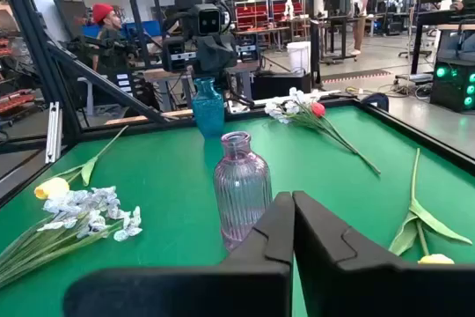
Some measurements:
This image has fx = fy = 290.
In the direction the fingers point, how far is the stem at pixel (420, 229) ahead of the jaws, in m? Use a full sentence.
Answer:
The along-axis distance from the fingertips to the stem at pixel (420, 229) works out to 0.167 meters.
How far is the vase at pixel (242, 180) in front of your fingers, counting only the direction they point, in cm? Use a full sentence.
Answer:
The axial distance from the jaws to the vase at pixel (242, 180) is 14.8 centimeters.
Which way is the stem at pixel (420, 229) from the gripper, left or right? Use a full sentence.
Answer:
For alignment with the stem at pixel (420, 229), the direction of travel is right.
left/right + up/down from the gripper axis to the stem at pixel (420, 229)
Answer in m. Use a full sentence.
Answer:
To line the gripper up with the stem at pixel (420, 229) in its own frame, it should move 0.164 meters to the right and 0.127 meters down.
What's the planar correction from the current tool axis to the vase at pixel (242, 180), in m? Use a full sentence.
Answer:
In the gripper's frame, pointing the fingers straight at the vase at pixel (242, 180) calls for a shift of 0.027 meters to the left and 0.059 meters down.
